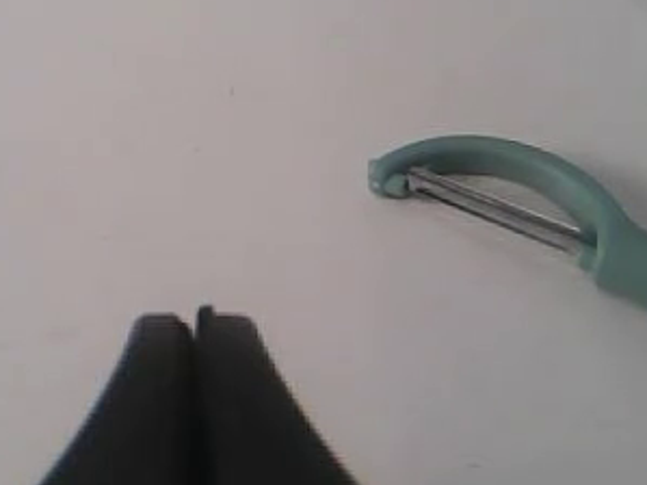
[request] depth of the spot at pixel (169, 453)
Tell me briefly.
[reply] The spot at pixel (169, 453) is at a depth of 9.0 centimeters.
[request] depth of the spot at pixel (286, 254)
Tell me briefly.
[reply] The spot at pixel (286, 254) is at a depth of 30.0 centimeters.
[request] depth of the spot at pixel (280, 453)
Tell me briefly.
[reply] The spot at pixel (280, 453) is at a depth of 9.0 centimeters.
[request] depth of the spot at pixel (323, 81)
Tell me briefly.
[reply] The spot at pixel (323, 81) is at a depth of 35.2 centimeters.
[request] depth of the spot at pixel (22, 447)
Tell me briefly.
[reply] The spot at pixel (22, 447) is at a depth of 25.8 centimeters.
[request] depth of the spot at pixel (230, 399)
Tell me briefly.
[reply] The spot at pixel (230, 399) is at a depth of 9.8 centimeters.
